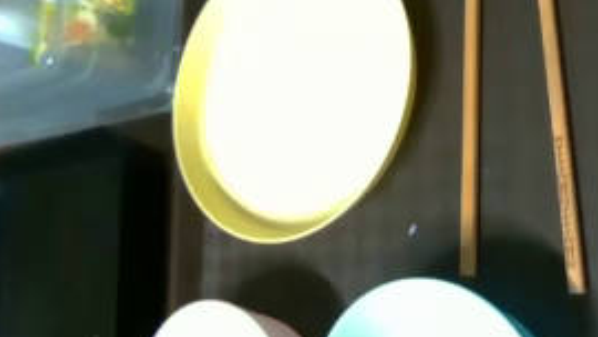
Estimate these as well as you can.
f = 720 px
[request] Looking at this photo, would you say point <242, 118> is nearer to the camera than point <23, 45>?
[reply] Yes.
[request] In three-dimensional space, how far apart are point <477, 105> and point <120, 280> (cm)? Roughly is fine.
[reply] 26
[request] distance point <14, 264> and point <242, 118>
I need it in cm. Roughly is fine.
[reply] 28
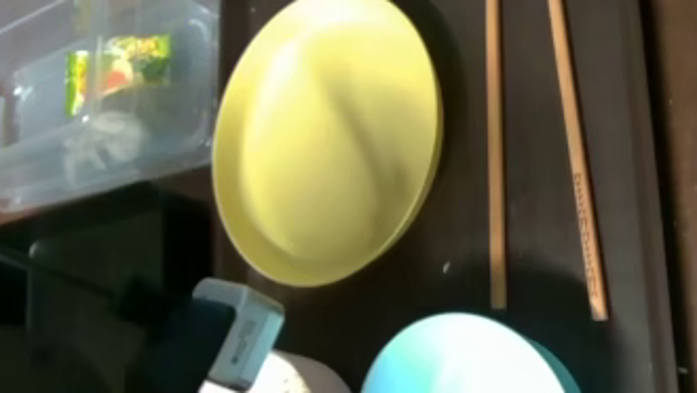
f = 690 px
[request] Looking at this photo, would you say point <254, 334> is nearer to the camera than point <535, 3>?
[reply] Yes.
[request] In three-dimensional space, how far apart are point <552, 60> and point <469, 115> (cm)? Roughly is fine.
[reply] 5
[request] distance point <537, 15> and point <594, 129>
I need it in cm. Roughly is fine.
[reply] 7
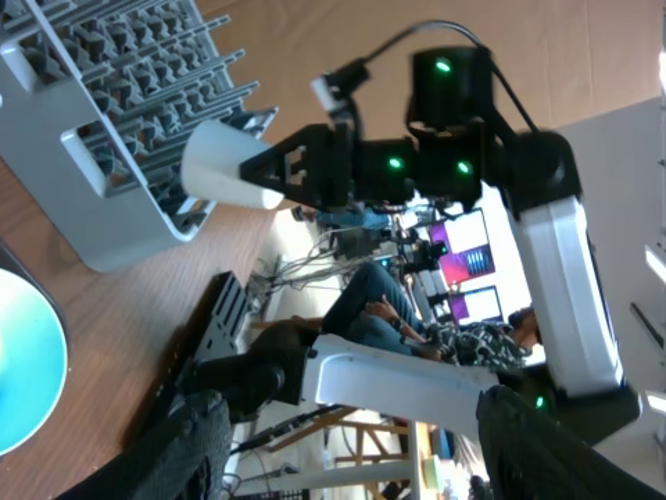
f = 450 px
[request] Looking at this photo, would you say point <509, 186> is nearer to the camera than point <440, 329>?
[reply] Yes.
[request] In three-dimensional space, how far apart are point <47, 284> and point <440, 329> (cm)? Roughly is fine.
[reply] 195
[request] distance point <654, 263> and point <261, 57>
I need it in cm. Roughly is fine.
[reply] 407
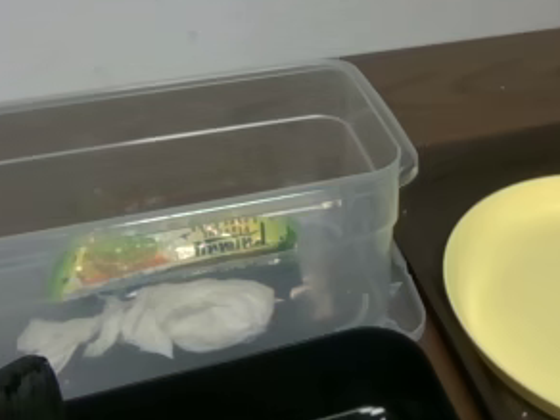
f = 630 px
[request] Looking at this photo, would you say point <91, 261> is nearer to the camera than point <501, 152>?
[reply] Yes.
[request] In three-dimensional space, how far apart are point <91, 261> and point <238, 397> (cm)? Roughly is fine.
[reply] 8
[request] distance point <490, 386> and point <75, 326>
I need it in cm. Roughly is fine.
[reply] 18
